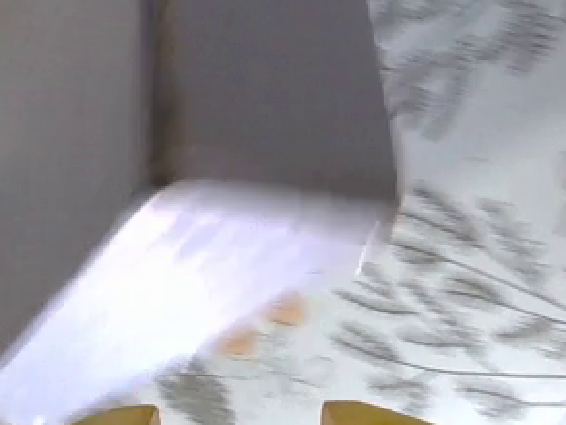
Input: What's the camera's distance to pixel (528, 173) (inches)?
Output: Approximately 6.4 inches.
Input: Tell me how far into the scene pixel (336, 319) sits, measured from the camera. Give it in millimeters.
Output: Approximately 233 millimeters.
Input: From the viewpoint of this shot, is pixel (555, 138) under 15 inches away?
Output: Yep.
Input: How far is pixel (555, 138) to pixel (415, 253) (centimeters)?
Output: Approximately 5.3 centimeters.
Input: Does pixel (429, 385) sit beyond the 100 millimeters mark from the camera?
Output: Yep.
